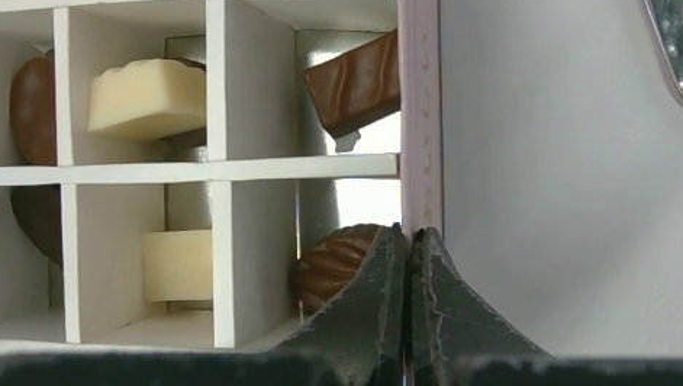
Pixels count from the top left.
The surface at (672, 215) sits nine inches from the camera.
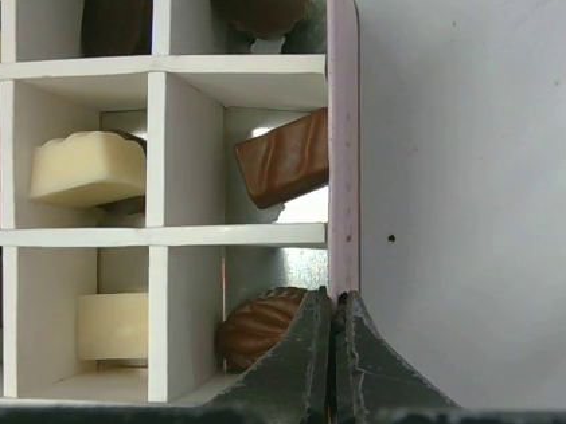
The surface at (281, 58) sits six inches from the camera.
